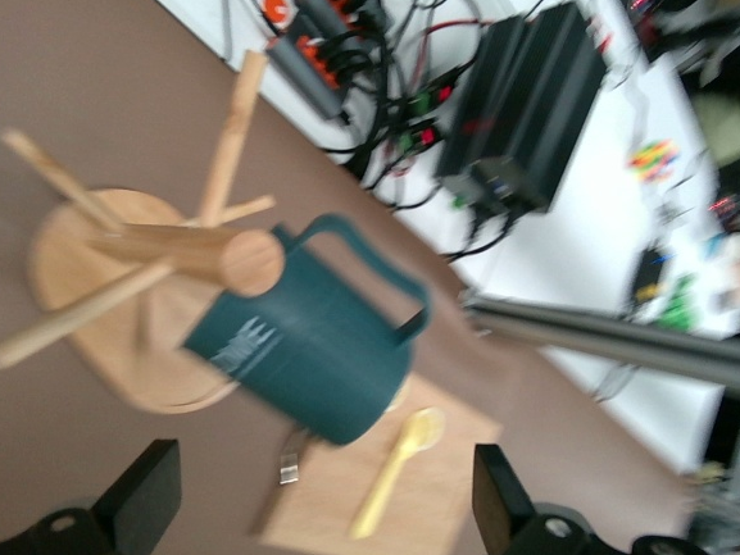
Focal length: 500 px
Say which is nearer to the lens: pixel [100, 528] or pixel [567, 432].
Options: pixel [100, 528] | pixel [567, 432]
=> pixel [100, 528]
Looking from the camera, how much further away is pixel [514, 421] than pixel [529, 317]?
Options: 34.5 cm | 64.5 cm | 18.5 cm
=> 18.5 cm
Distance, pixel [567, 432] to pixel [514, 421]?
Options: 31.2 cm | 18.5 cm
=> 18.5 cm
Out of pixel [500, 360] and pixel [663, 496], which is closer in?
Options: pixel [500, 360] | pixel [663, 496]
=> pixel [500, 360]
Judge whether pixel [336, 321] lies more than 10 cm away from the camera.
Options: No | Yes
=> Yes
